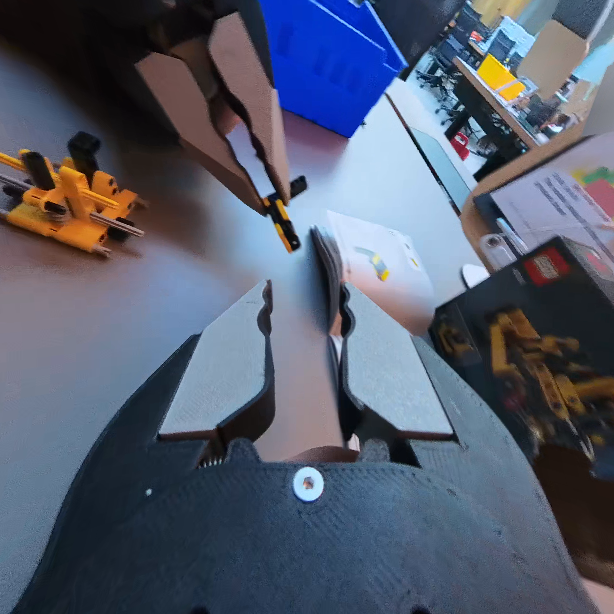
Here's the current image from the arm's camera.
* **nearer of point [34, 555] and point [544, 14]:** point [34, 555]
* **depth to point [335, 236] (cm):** 22.3
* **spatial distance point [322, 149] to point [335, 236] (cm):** 18.6
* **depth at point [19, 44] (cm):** 19.9
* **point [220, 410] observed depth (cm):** 6.7
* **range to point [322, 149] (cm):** 33.9
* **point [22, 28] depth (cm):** 19.2
